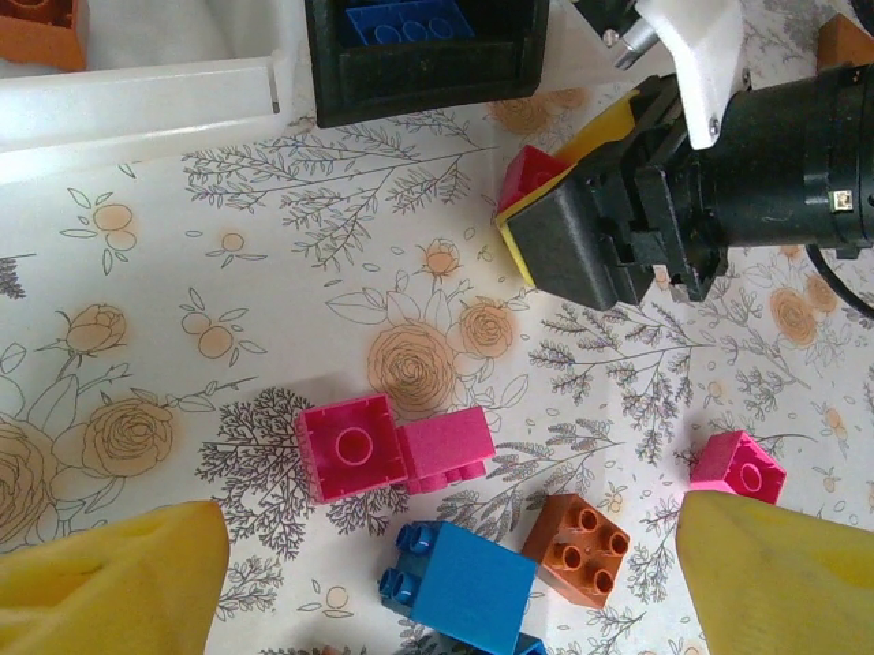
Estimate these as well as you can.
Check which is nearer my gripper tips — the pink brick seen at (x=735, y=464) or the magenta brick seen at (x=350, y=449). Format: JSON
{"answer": "magenta brick"}
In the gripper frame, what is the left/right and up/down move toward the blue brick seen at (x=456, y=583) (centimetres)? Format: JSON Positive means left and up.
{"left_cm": -0.3, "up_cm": -7.8}
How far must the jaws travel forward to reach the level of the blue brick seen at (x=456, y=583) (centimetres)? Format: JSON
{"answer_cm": 4.9}
